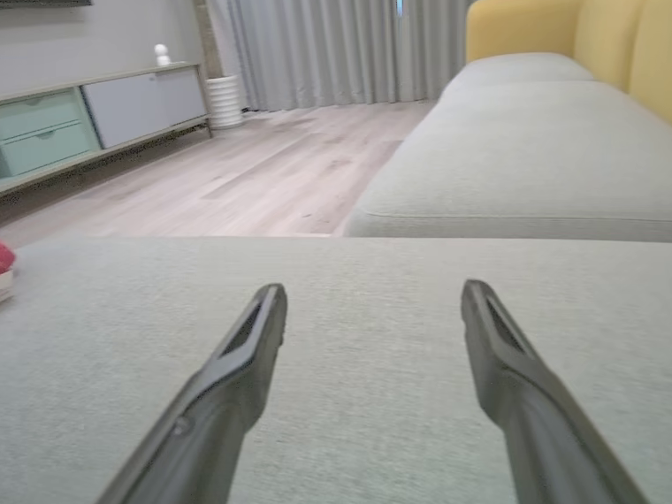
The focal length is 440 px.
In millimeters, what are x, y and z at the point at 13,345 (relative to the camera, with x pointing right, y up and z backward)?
(-245, -71, -343)

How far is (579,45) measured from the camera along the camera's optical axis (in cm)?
205.4

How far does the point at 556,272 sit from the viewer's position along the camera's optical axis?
1.067ft

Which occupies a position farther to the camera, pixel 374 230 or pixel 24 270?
pixel 374 230

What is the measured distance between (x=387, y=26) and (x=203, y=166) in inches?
76.03

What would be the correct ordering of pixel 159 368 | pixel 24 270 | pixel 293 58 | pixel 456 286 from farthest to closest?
pixel 293 58, pixel 24 270, pixel 456 286, pixel 159 368

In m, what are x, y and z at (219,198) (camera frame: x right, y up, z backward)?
(-0.477, 0.220, -1.850)

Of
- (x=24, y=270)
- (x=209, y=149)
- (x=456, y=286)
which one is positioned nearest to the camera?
(x=456, y=286)

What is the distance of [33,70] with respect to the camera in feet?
7.590

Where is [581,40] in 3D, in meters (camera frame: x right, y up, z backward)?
(1.180, 1.022, -2.020)

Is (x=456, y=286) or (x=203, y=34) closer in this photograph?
(x=456, y=286)

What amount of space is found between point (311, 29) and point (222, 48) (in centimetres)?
74.0

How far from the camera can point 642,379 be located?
0.708 feet

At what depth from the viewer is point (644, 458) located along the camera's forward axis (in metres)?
0.179

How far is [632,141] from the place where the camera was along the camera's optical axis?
0.675m

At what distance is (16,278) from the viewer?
46.8 centimetres

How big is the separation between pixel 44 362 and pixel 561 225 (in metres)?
0.537

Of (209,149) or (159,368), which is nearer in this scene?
(159,368)

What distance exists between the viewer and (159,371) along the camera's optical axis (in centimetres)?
28.5

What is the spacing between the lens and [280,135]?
2855 millimetres

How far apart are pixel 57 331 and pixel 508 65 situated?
1931 mm

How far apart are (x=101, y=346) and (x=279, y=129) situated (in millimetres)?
2922

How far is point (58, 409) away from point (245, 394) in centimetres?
25.1
